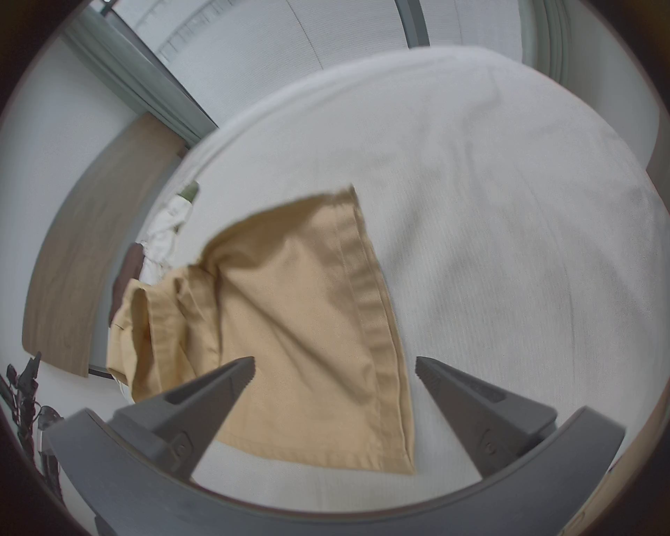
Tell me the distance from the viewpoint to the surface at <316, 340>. Around 13.1 centimeters.
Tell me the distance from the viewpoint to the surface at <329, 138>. Around 25.4 centimeters.
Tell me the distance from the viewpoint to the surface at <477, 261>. Around 11.3 centimeters.
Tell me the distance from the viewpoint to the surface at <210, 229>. Around 29.0 centimeters.
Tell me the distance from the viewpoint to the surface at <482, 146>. Around 14.6 centimeters.
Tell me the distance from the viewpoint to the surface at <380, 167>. Around 18.5 centimeters.
